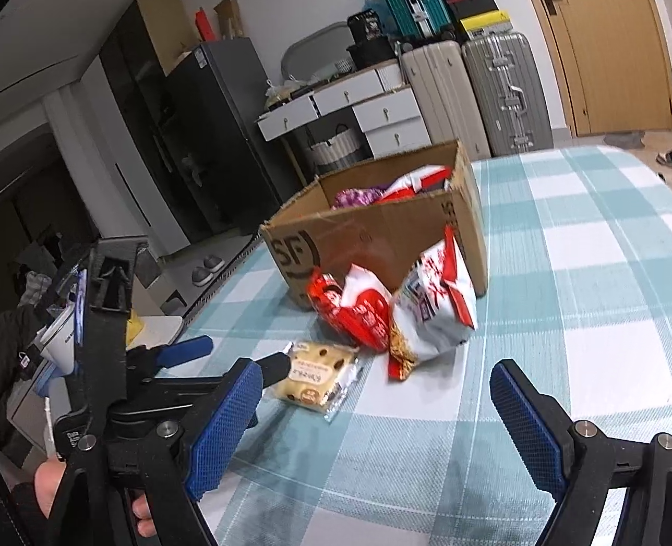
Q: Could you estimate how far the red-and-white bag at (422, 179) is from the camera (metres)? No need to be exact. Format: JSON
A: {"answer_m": 0.30}
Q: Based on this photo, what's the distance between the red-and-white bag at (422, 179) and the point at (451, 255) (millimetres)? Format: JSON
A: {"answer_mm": 124}
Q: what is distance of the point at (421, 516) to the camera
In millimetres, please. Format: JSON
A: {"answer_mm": 135}
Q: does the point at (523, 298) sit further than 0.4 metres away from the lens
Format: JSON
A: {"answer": false}
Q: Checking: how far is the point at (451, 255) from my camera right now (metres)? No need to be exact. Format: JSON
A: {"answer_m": 0.21}
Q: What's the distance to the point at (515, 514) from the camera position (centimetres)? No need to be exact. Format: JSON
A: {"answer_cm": 11}
